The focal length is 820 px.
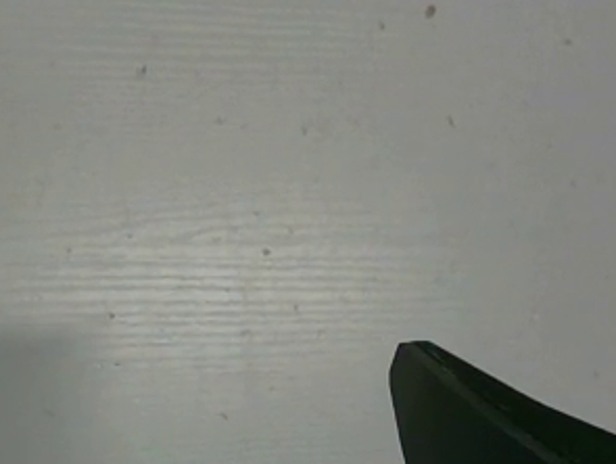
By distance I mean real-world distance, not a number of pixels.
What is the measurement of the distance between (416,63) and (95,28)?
0.133 m

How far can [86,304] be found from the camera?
0.281 metres

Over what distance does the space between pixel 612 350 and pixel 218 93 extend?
0.207m

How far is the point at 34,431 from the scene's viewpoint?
26.9cm

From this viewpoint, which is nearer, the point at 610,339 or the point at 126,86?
the point at 126,86

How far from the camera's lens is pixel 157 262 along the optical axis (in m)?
0.294

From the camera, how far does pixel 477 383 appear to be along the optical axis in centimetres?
12.1

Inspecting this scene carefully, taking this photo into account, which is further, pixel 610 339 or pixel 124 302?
pixel 610 339

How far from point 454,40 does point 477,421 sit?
10.57 inches

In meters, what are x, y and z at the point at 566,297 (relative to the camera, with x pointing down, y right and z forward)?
(0.029, 0.109, 0.370)

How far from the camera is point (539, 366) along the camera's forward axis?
36.0 centimetres

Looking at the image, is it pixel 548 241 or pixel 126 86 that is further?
pixel 548 241

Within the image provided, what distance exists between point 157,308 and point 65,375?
41mm

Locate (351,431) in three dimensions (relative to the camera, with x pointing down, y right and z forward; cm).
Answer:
(7.8, 1.6, 32.1)

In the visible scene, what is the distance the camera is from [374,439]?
0.325 meters

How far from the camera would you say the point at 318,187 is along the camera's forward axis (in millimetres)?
324

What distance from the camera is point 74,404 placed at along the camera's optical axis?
0.276 meters

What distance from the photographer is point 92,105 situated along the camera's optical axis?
11.35 inches

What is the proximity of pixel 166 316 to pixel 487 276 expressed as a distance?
5.48 inches

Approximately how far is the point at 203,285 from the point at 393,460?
0.105 m

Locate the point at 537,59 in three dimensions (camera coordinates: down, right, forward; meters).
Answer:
(-0.074, 0.097, 0.375)
